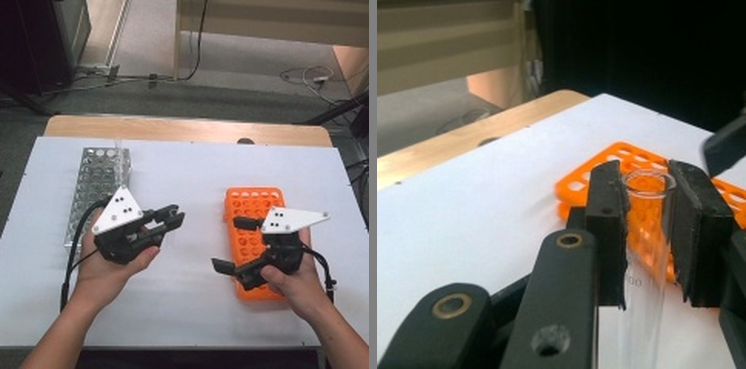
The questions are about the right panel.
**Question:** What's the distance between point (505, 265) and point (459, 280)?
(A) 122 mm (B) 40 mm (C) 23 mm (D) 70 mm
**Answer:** B

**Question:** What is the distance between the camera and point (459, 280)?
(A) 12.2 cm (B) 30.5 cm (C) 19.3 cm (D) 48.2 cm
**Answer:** B

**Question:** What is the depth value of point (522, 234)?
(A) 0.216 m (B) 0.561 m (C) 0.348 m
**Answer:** C

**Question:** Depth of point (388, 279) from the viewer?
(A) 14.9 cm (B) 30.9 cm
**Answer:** B

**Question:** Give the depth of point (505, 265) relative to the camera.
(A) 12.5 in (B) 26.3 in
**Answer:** A

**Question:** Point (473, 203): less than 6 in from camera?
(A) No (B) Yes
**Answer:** A

